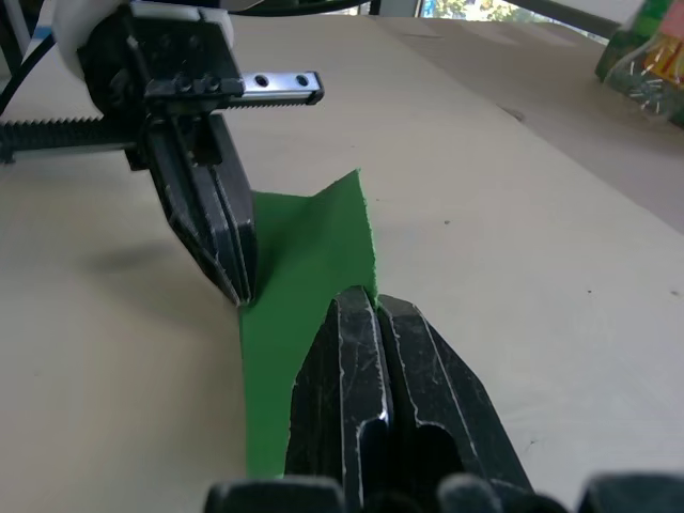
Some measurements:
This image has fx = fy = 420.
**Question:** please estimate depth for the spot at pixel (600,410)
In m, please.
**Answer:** about 0.165 meters

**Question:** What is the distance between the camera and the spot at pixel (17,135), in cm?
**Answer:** about 14.0 centimeters

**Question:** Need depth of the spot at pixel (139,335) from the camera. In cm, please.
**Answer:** about 16.5 centimeters

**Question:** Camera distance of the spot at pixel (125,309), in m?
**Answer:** about 0.173 meters

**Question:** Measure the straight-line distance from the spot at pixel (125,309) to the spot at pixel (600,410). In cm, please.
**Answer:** about 19.7 centimeters

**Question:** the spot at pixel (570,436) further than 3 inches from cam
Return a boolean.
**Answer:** true

